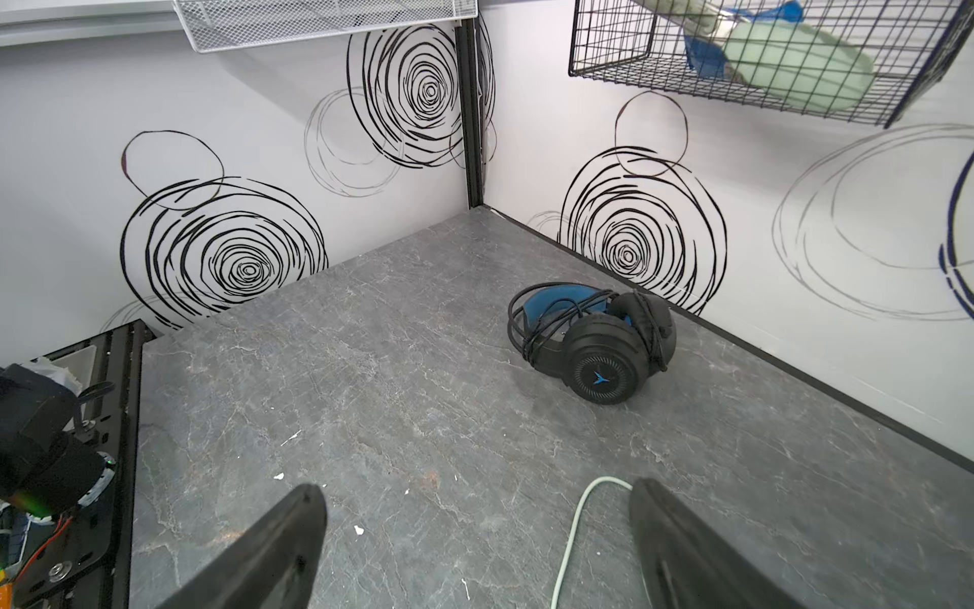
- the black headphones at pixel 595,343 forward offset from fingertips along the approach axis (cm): 25.4
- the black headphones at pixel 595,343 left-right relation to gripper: right
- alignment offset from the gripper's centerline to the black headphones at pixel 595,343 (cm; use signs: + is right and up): 13.5, -11.9
